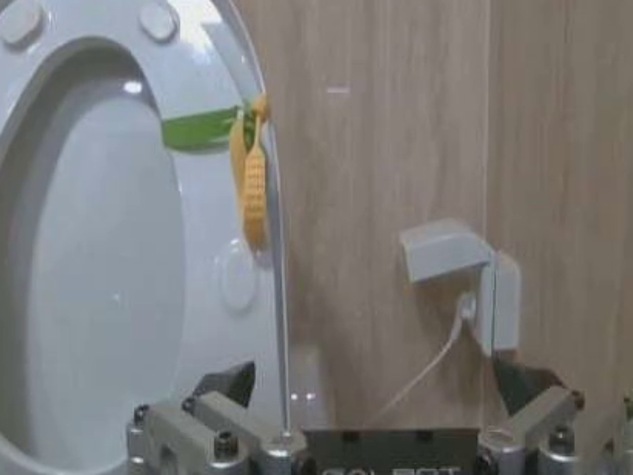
Given pixel [136, 16] and pixel [458, 316], return the one closer to the camera.
Answer:
pixel [136, 16]
From the camera's point of view, is pixel [133, 111] or pixel [214, 273] farther away?
Answer:
pixel [133, 111]
Can you see whether pixel [529, 224] or pixel [40, 330] is farther from the camera?
Answer:
pixel [529, 224]
Camera-to-pixel [581, 134] range, in centimetres?
Answer:
55.7 cm
How long would a straight line from pixel [581, 134] to pixel [529, 224] be, in centimetres?
Answer:
16.5 cm
